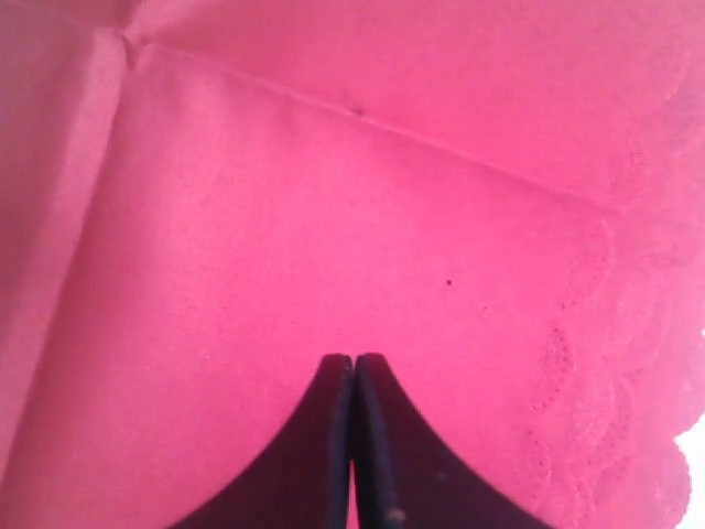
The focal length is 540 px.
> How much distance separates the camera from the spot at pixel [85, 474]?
Approx. 18.1 cm
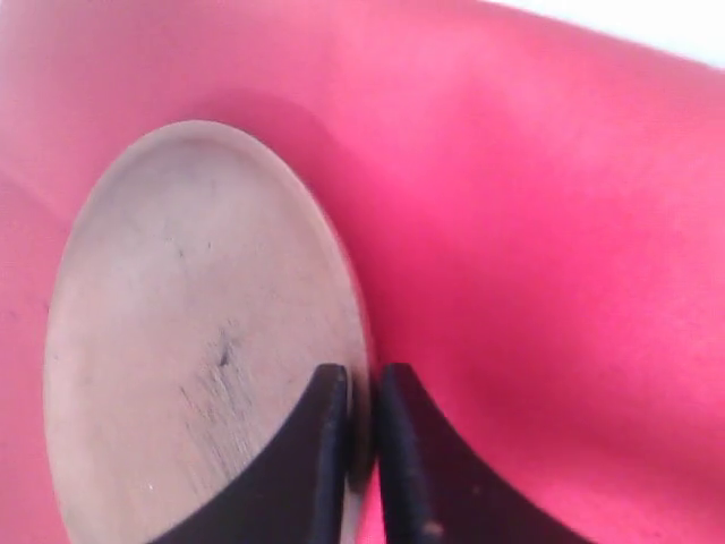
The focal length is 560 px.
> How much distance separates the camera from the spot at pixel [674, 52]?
Approx. 10.4 cm
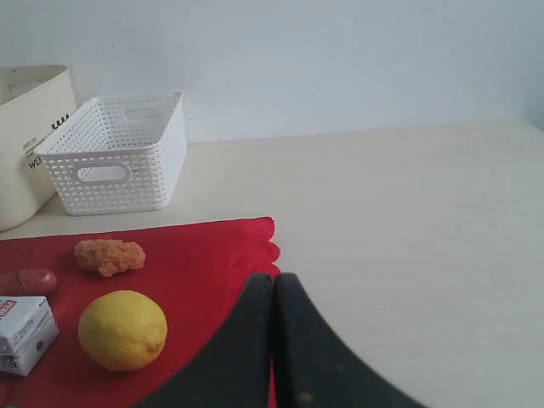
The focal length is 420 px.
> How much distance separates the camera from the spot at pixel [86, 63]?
Approx. 63.3 cm
